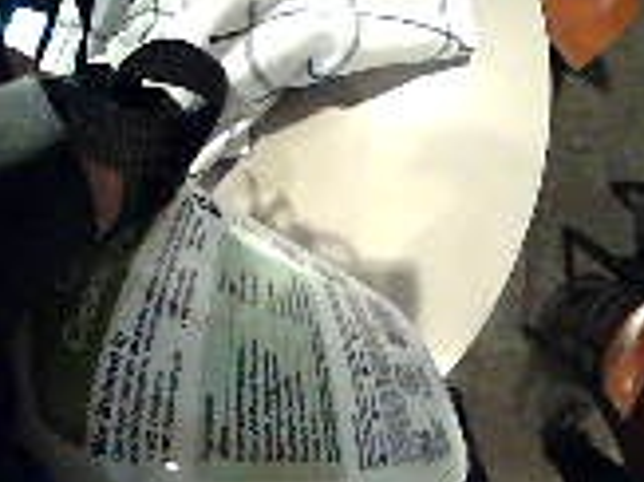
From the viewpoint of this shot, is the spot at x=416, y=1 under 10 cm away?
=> Nope.
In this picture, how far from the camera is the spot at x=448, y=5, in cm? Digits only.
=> 13.7
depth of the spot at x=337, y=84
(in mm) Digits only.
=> 187
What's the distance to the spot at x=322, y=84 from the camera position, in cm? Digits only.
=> 19.0
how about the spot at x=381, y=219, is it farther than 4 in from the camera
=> Yep.
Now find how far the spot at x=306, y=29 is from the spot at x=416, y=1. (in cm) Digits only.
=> 6.2
